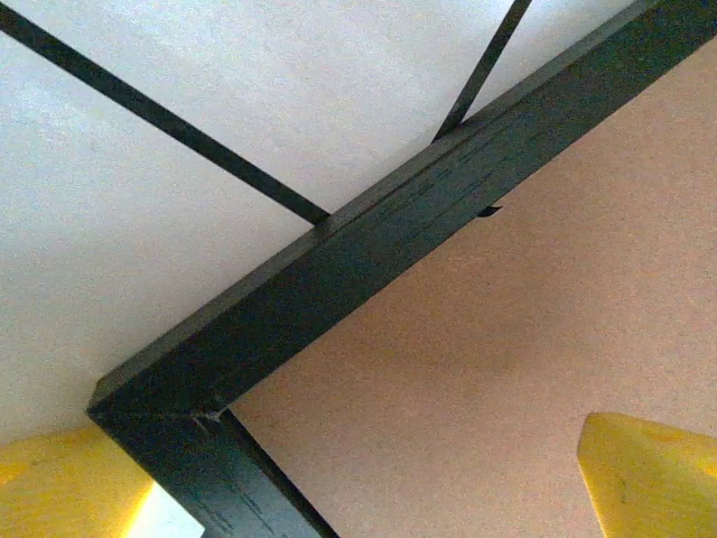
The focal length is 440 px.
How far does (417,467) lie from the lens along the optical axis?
11.2 cm

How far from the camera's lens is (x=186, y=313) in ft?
0.289

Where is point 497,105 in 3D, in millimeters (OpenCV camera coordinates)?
(32, -38, 101)

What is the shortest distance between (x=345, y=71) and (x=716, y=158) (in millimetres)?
114

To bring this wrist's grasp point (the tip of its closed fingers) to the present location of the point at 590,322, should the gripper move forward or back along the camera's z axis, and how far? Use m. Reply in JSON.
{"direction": "forward", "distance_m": 0.026}

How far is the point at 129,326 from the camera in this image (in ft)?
0.279

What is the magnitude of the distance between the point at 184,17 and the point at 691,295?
0.149 metres

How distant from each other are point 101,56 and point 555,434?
0.452 feet

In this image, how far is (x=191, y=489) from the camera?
0.090 metres

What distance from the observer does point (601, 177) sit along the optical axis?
0.377 feet

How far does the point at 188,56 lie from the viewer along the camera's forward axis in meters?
0.080

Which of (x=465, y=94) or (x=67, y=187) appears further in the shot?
(x=465, y=94)

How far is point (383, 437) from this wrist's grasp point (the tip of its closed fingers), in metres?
0.016

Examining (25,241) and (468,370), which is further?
(468,370)

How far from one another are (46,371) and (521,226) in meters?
0.106

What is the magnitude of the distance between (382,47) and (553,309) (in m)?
0.077

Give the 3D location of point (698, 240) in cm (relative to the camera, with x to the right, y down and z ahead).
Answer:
(10.1, -0.9, 13.0)

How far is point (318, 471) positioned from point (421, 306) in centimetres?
4.5

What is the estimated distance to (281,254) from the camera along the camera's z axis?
3.60 inches

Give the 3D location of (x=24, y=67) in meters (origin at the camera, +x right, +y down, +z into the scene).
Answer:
(-0.054, -0.033, 0.072)

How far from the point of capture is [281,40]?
8.5 centimetres

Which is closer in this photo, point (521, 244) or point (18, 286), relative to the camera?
point (18, 286)

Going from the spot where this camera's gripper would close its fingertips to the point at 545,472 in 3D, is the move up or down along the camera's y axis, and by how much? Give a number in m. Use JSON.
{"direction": "down", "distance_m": 0.023}

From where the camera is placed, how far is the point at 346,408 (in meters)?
0.102

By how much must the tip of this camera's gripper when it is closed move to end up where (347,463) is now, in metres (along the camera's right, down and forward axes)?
(-0.003, 0.011, 0.011)
